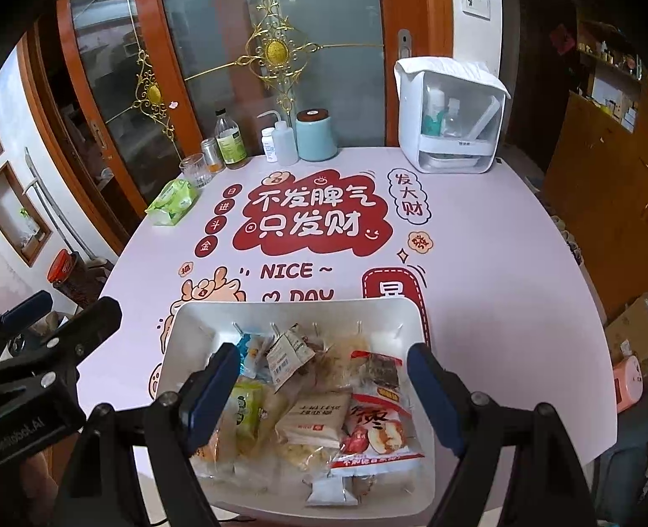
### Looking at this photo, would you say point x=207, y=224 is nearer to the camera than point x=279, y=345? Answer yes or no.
No

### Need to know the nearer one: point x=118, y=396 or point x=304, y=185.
Point x=118, y=396

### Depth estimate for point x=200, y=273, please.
Approx. 47.0 cm

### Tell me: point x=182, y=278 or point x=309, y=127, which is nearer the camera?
Point x=182, y=278

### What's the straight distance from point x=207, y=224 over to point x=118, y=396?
Approx. 43.3 cm

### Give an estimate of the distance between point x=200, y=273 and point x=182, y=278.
Approx. 4.4 cm

